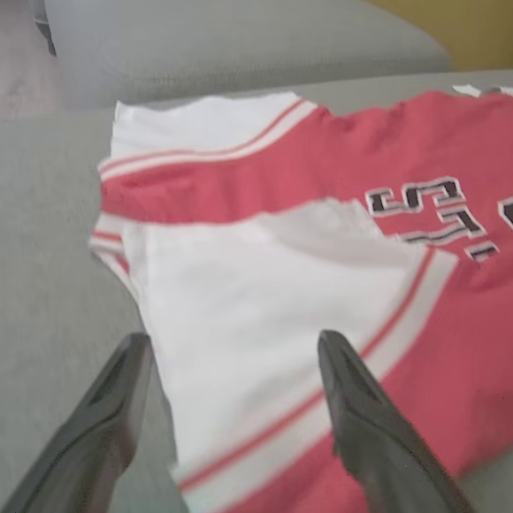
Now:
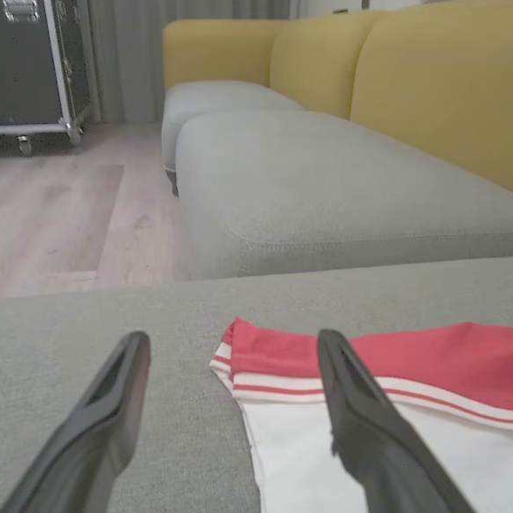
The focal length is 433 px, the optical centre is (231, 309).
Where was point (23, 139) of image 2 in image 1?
out of view
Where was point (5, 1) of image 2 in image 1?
out of view
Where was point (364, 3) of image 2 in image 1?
out of view
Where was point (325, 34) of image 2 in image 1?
out of view
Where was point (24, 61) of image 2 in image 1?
out of view
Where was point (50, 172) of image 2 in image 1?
out of view
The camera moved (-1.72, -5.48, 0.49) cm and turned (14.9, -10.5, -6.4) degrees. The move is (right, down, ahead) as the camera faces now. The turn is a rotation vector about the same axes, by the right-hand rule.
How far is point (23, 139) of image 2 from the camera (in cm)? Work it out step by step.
In image 1: out of view, so can't triangulate
Depth by eye ≈ 229.6 cm
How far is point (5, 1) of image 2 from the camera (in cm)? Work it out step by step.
In image 1: out of view, so can't triangulate
Depth by eye ≈ 194.3 cm
